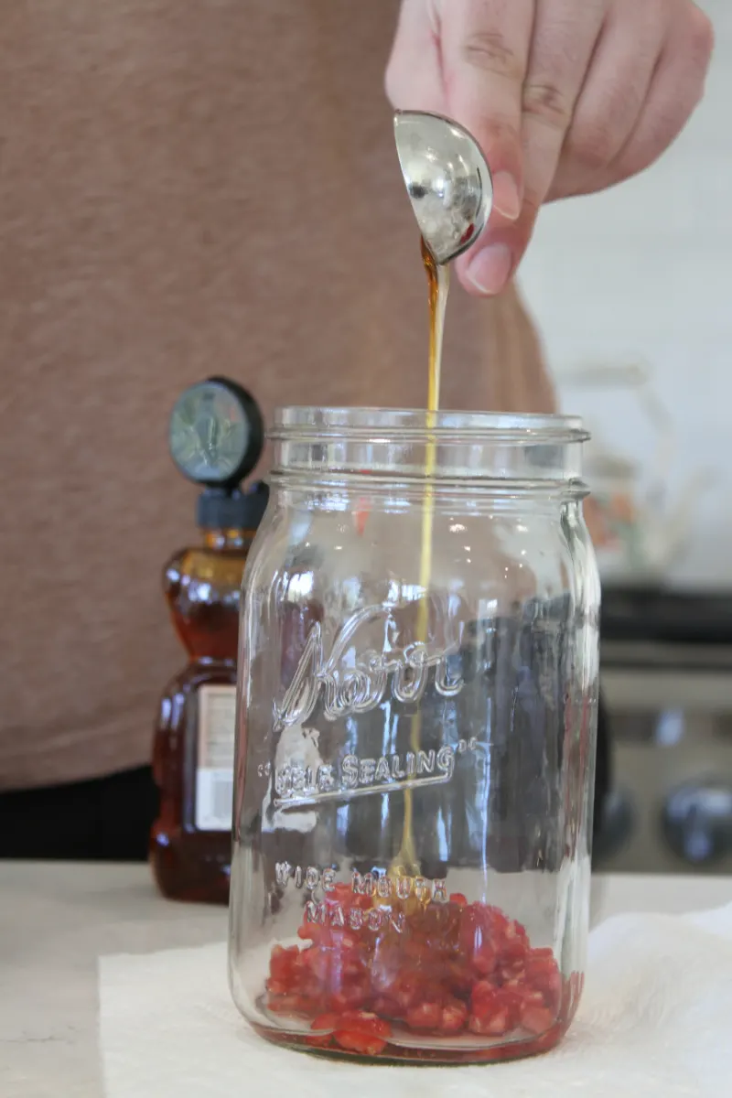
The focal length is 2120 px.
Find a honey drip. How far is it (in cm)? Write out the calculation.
Location: (427, 511)
Edges: (409, 872), (423, 240)
Size in pixels = sqrt((423 - 409)**2 + (872 - 240)**2) = 632 px
Real size ~ 17.1 cm
Depth = focal length * real size / size in pixels = 2120 * 17.1 / 632 = 57.4 cm
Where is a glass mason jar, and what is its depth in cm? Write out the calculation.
Location: (414, 737)
Edges: (401, 1059), (427, 413)
Size in pixels = sqrt((427 - 401)**2 + (1059 - 413)**2) = 647 px
Real size ~ 17.4 cm
Depth = focal length * real size / size in pixels = 2120 * 17.4 / 647 = 57.0 cm
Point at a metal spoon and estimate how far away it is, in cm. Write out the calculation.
Location: (444, 181)
Edges: (422, 111), (464, 251)
Size in pixels = sqrt((464 - 422)**2 + (251 - 111)**2) = 146 px
Real size ~ 4.0 cm
Depth = focal length * real size / size in pixels = 2120 * 4.0 / 146 = 58.1 cm
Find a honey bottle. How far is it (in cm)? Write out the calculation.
Location: (208, 641)
Edges: (186, 896), (220, 378)
Size in pixels = sqrt((220 - 186)**2 + (896 - 378)**2) = 519 px
Real size ~ 17.7 cm
Depth = focal length * real size / size in pixels = 2120 * 17.7 / 519 = 72.3 cm
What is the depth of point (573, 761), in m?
0.582
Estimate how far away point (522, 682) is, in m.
0.573
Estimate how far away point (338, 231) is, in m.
0.861
